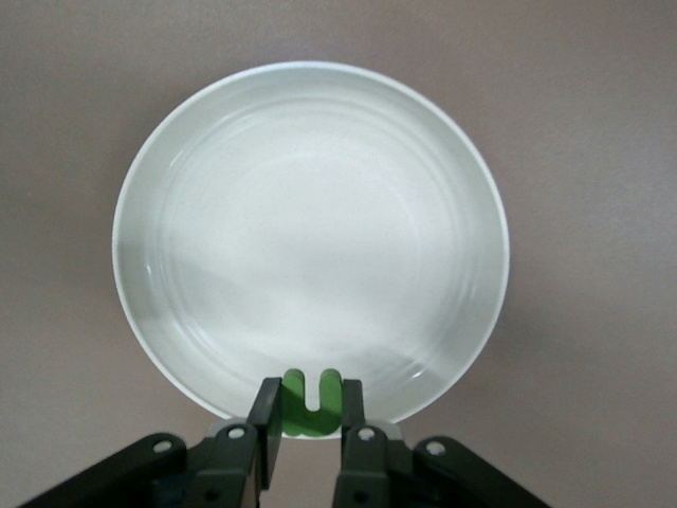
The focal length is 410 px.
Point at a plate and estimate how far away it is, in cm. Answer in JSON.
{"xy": [311, 227], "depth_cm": 22.0}
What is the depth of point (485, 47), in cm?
20.0
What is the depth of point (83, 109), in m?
0.210
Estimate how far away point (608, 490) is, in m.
0.275
